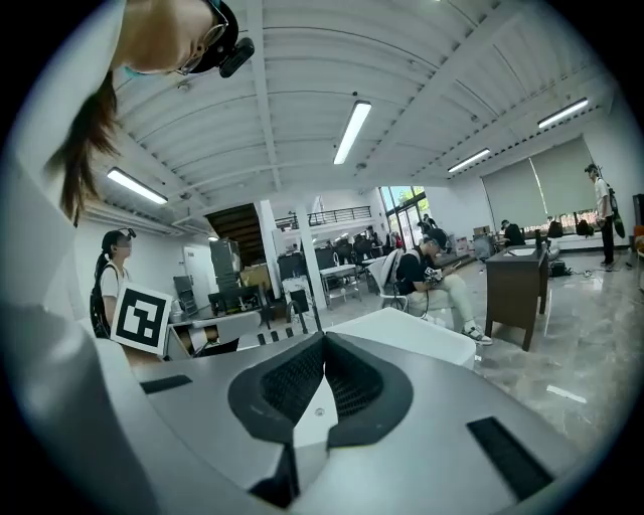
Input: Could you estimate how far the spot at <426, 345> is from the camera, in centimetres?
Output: around 58.0 cm
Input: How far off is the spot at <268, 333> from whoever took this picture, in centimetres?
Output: around 237.8 cm
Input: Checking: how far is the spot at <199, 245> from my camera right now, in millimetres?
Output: around 4358 mm
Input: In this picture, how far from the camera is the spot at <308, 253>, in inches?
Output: around 124.0 in
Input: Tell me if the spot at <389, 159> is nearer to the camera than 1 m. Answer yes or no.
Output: no
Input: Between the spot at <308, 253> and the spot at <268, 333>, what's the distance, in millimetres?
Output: around 1719 mm
